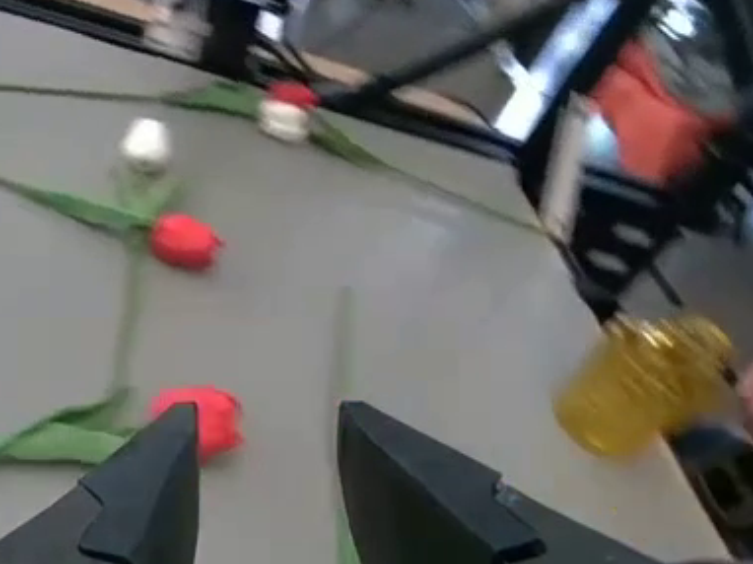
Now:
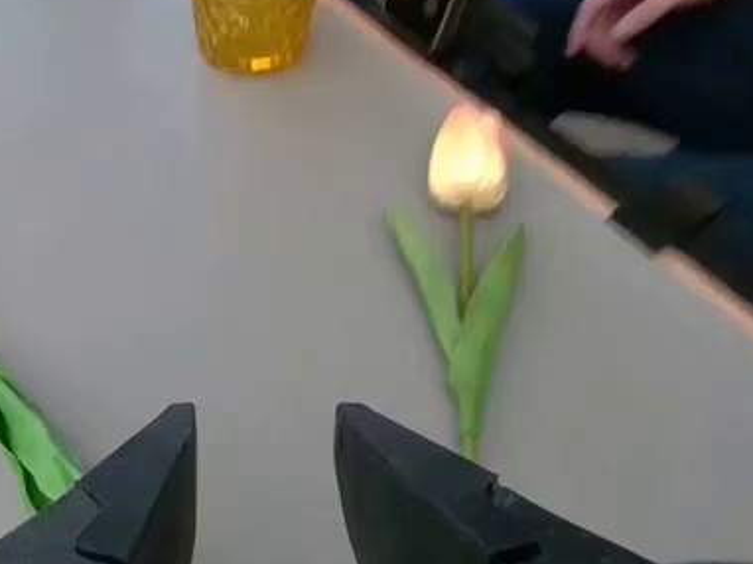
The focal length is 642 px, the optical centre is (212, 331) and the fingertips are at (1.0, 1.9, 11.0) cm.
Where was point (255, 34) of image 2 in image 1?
[606, 424]
